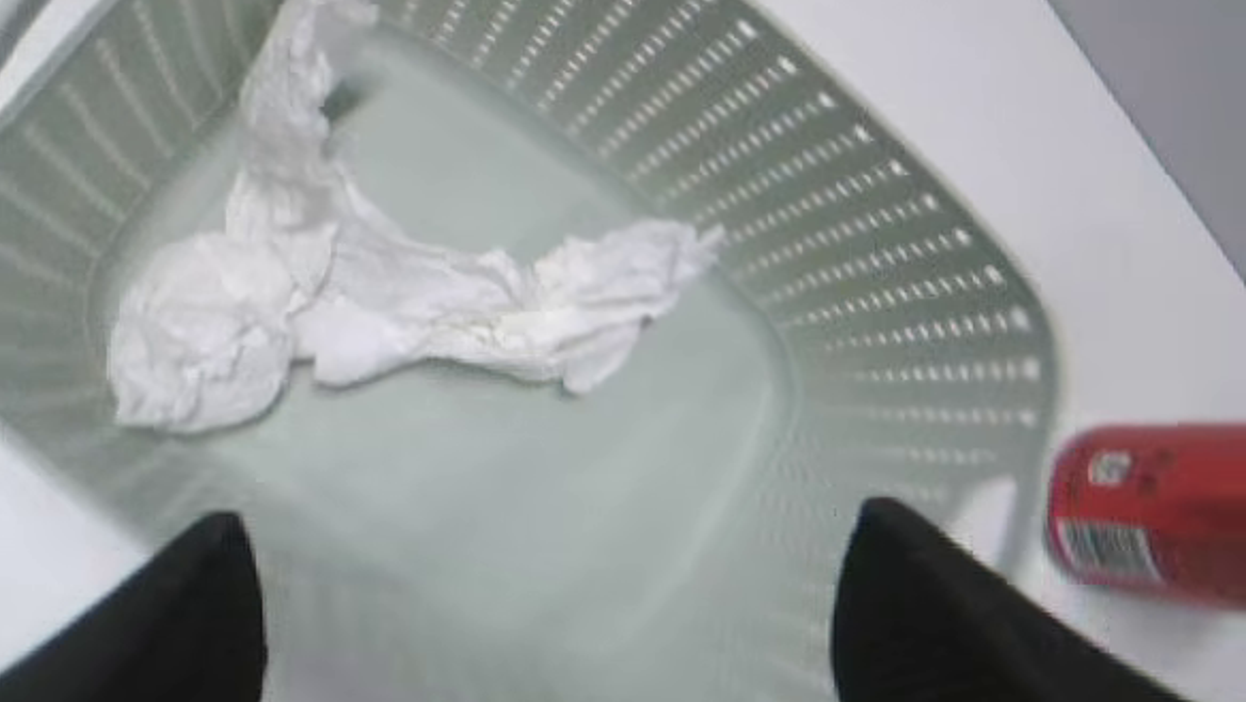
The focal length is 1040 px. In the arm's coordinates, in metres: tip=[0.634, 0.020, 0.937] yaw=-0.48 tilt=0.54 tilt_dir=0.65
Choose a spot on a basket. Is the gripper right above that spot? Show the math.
Basket: pixel (589, 583)
Spot straight below the gripper: (397, 505)
Gap right in the image ≈ 0.052 m
Gap up in the image ≈ -0.022 m
Image right, in the arm's axes = (cos(yaw), sin(yaw)) = (cos(-0.48), sin(-0.48)) = (0.887, -0.462)
Image up, in the arm's axes = (-sin(yaw), cos(yaw)) = (0.462, 0.887)
Move = gap right × image right + gap up × image up = 0.052 × (0.887, -0.462) + (-0.022) × (0.462, 0.887) = (0.036, -0.044) m
New position = tip + move = (0.634, 0.020) + (0.036, -0.044) = (0.670, -0.024) m
Length of the move = √(0.036² + (-0.044)²) = 0.057 m
Lined up (within 0.02 m)? 0.057 ≥ 0.02, so no
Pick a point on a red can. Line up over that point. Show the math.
Red can: pixel (1148, 500)
Spot straight below the gripper: (397, 505)
Gap right in the image ≈ 0.201 m
Gap up in the image ≈ 0.000 m
Image right, in the arm's axes = (cos(yaw), sin(yaw)) = (cos(-0.48), sin(-0.48)) = (0.887, -0.462)
Image up, in the arm's axes = (-sin(yaw), cos(yaw)) = (0.462, 0.887)
Move = gap right × image right + gap up × image up = 0.201 × (0.887, -0.462) + 0.000 × (0.462, 0.887) = (0.178, -0.093) m
New position = tip + move = (0.634, 0.020) + (0.178, -0.093) = (0.812, -0.073) m
Length of the move = √(0.178² + (-0.093)²) = 0.201 m
Lined up before the move (within 0.02 m)? 0.201 ≥ 0.02, so no
